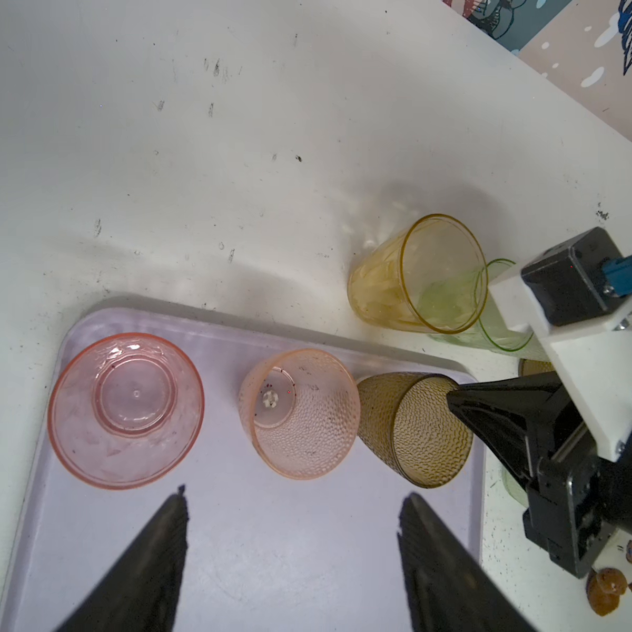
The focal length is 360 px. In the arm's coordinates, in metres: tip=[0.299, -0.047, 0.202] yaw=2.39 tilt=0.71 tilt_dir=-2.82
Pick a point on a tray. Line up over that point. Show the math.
Tray: pixel (292, 558)
Where the gripper would land: (191, 417)
Gap right in the picture ≈ 0.082 m
Gap up in the picture ≈ -0.107 m
Picture right, in the arm's axes = (cos(yaw), sin(yaw)) = (cos(2.39), sin(2.39)) = (-0.731, 0.683)
Picture up, in the arm's axes = (-sin(yaw), cos(yaw)) = (-0.683, -0.731)
Move = gap right × picture right + gap up × picture up = 0.082 × (-0.731, 0.683) + (-0.107) × (-0.683, -0.731) = (0.013, 0.134) m
New position = tip + move = (0.299, -0.047) + (0.013, 0.134) = (0.312, 0.087) m
Distance to move = √(0.013² + 0.134²) = 0.135 m
Lined up before moving (within 0.02 m)? 0.135 ≥ 0.02, so no
